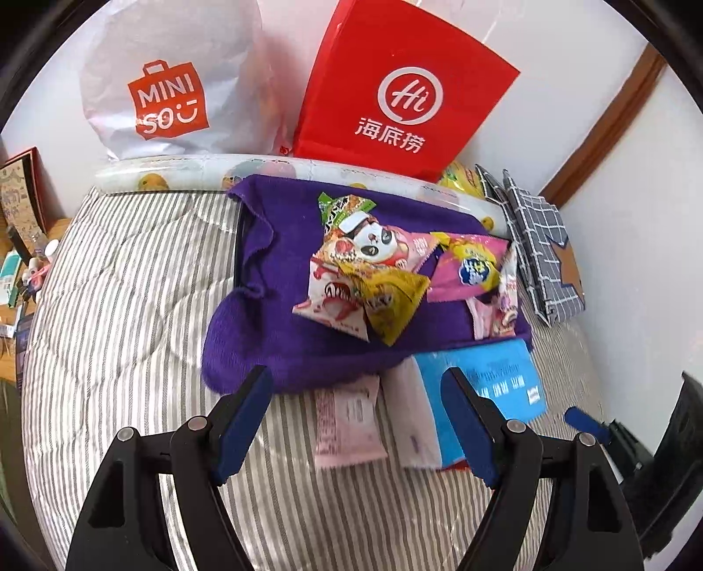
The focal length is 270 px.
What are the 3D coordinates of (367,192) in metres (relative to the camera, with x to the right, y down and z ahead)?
(0.013, -0.129, 0.310)

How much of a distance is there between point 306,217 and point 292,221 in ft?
0.060

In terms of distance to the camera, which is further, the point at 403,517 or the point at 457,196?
the point at 457,196

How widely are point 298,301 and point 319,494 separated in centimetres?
16.4

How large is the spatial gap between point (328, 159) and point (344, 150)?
0.080 feet

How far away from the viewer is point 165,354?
0.569 feet

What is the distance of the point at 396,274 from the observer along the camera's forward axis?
20.7 cm

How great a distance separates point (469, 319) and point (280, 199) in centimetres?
25.6

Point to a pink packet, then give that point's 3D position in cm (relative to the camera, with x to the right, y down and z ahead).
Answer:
(470,268), at (12.3, -3.4, 27.5)

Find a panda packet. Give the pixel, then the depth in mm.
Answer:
(377, 242), 222 mm

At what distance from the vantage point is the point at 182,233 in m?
0.231

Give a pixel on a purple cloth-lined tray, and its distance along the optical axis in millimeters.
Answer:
[281,245], 261 millimeters

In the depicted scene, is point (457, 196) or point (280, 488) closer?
point (280, 488)

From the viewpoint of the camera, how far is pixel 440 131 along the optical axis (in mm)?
307

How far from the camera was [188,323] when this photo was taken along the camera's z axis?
0.635ft

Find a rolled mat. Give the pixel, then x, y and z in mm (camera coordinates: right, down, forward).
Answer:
[184,171], at (-186, -138, 227)

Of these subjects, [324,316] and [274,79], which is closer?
[324,316]

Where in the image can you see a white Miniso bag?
[172, 79]

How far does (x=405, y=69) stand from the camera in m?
0.225

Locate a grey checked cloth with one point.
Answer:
(540, 245)

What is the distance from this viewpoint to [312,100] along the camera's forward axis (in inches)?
10.02

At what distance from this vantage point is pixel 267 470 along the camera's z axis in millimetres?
160

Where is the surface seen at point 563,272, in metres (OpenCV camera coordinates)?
(0.451, -0.059, 0.462)
